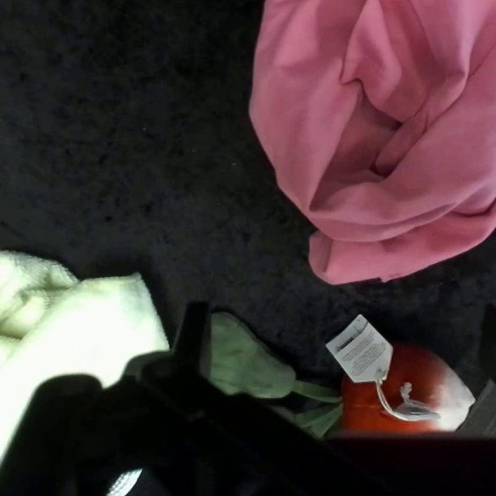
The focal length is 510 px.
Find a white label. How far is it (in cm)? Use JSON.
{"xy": [359, 348], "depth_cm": 32.8}
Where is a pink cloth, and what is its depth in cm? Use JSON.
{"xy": [445, 107], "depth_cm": 24.5}
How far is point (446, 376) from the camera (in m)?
0.314
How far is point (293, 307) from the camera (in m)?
0.348
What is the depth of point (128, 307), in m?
0.303
